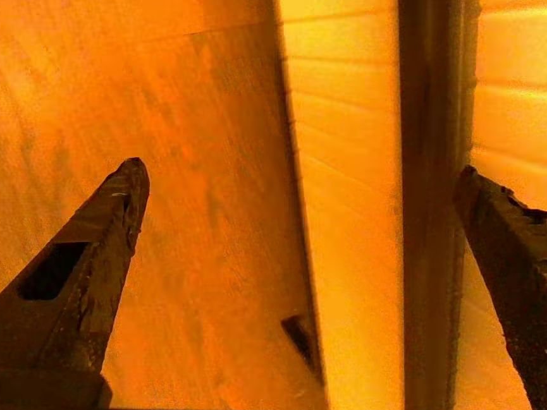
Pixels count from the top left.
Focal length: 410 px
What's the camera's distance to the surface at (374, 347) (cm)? 26.0 cm.
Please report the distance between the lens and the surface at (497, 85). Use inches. 4.9 in.
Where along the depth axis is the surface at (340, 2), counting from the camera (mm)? 184 mm.
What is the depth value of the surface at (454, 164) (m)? 0.145 m.
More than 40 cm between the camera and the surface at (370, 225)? No.
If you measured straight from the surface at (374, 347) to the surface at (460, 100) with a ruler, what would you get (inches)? 7.0 in.
